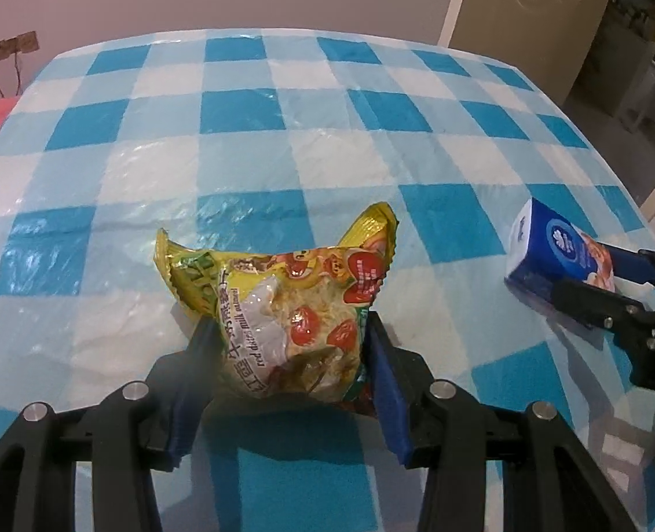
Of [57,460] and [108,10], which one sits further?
[108,10]

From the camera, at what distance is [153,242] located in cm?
15.5

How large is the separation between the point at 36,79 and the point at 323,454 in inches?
14.89

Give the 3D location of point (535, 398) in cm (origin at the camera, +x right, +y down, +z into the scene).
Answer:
(10.4, 6.7, 14.5)

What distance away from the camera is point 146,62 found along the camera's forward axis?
24.9 centimetres

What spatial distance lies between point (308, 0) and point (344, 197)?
4.097 feet

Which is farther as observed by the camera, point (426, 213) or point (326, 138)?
point (326, 138)

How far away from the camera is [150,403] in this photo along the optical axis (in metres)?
0.071

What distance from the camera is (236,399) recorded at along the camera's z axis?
0.126 m

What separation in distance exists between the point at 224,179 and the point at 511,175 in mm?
206

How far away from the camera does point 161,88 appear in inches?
8.94

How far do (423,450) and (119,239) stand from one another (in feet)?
0.516

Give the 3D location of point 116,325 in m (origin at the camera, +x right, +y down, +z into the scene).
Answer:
(-0.088, 0.027, 0.130)

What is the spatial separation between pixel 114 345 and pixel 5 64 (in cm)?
168.5

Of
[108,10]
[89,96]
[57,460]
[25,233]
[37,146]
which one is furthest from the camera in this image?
[108,10]

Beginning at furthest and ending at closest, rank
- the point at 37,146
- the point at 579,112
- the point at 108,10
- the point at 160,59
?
1. the point at 579,112
2. the point at 108,10
3. the point at 160,59
4. the point at 37,146

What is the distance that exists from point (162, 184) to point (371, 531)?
7.64 inches

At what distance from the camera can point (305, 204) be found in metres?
0.185

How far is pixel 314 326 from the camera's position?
10.2cm

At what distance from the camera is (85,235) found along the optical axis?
149 mm

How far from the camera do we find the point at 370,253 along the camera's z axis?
11.9cm

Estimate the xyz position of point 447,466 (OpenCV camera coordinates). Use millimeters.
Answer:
(24, 39, 59)

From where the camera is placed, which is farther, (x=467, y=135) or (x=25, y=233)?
(x=467, y=135)
